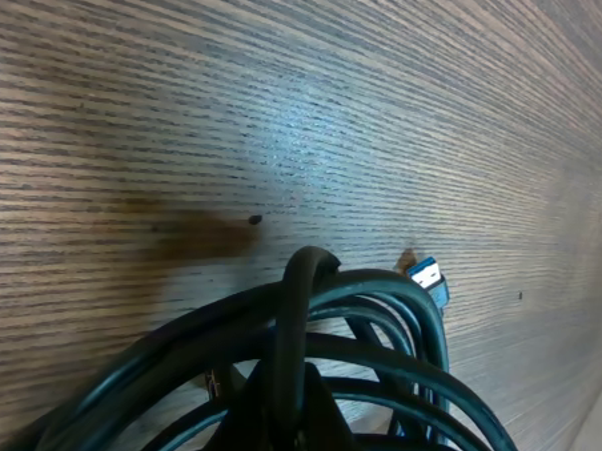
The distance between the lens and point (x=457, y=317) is 23 centimeters.
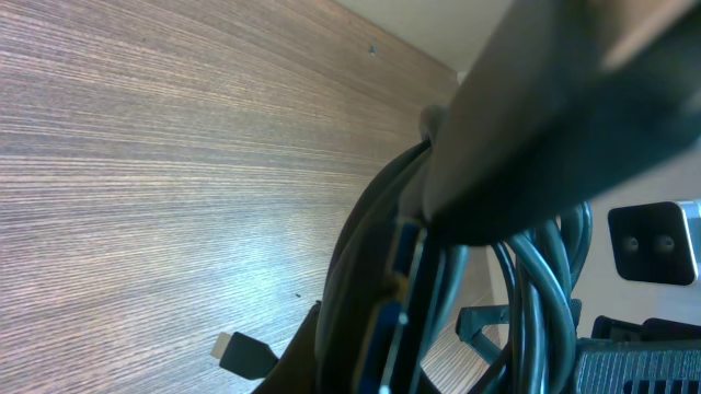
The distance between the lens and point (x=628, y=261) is 19 centimeters.
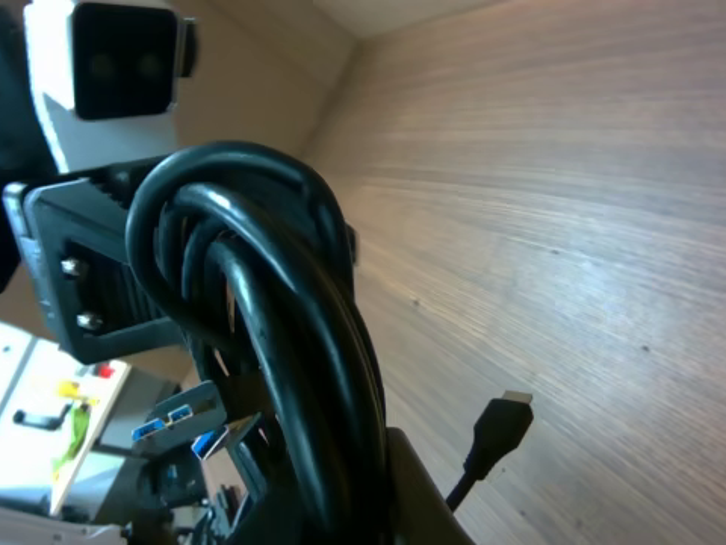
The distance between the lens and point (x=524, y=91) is 51 centimeters.
